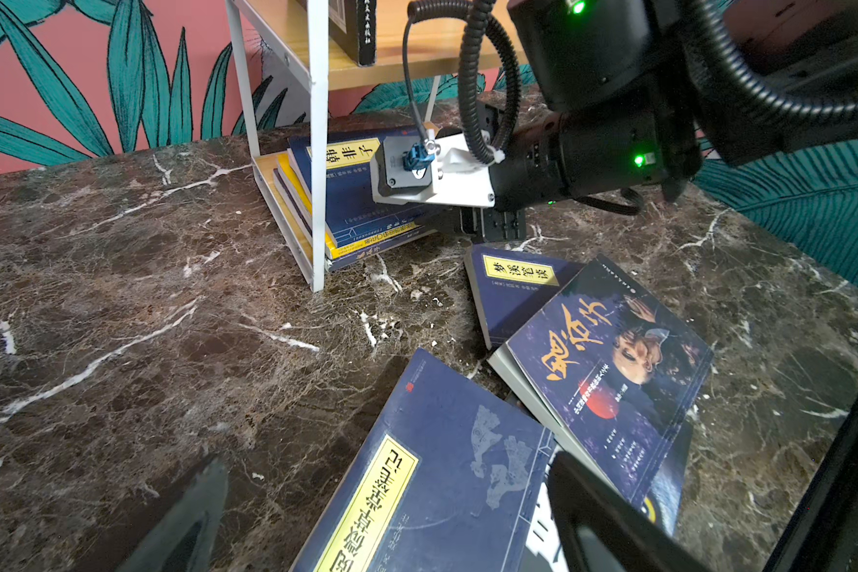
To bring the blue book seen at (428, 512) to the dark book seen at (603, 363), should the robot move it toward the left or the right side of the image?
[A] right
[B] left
A
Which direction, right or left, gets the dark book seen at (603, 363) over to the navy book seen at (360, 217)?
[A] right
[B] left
B
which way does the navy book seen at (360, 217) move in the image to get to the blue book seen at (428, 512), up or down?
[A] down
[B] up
A
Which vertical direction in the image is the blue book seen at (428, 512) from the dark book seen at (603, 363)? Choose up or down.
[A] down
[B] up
A
